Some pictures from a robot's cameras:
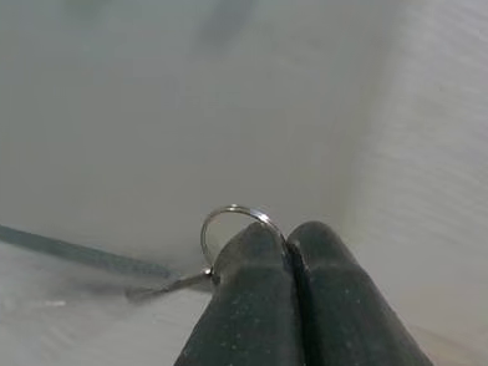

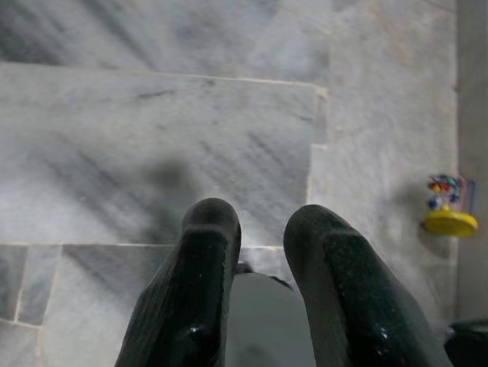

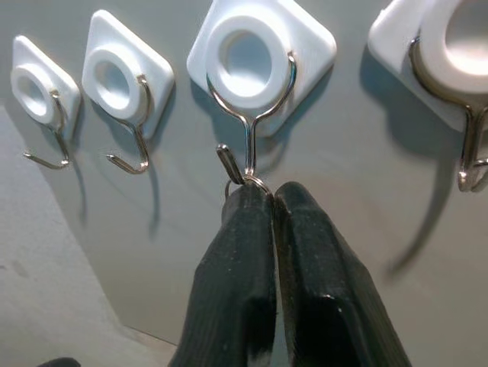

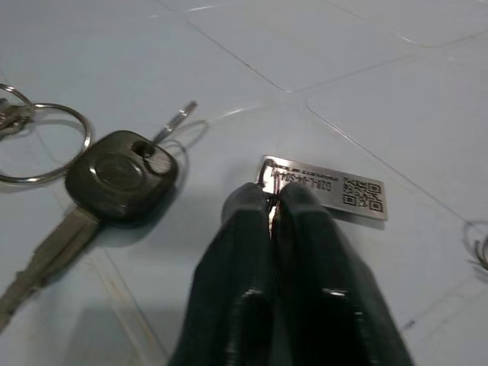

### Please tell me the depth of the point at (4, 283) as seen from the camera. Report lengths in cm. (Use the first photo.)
27.6

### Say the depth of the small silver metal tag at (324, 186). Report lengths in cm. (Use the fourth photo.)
11.7

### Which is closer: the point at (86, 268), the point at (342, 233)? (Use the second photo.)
point at (342, 233)

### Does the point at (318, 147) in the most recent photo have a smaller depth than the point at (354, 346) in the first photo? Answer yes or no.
No

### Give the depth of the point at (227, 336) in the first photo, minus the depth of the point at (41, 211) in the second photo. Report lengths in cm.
-53.7

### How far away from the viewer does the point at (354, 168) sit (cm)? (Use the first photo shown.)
23.8

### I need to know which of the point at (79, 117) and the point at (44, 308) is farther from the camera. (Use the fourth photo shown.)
point at (79, 117)

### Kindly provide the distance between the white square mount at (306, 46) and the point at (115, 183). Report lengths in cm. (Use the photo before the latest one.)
13.9

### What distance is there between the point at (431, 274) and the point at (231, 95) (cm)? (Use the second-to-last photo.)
10.4

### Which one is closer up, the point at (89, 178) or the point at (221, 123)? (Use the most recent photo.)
point at (89, 178)

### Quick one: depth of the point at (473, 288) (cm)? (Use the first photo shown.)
24.8

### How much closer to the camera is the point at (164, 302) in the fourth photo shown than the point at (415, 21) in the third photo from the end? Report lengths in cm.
69.4

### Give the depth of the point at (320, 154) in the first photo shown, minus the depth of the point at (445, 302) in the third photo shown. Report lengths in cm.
11.4

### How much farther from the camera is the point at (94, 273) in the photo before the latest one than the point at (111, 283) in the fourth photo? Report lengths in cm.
17.4

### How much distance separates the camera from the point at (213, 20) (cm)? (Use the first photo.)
23.0

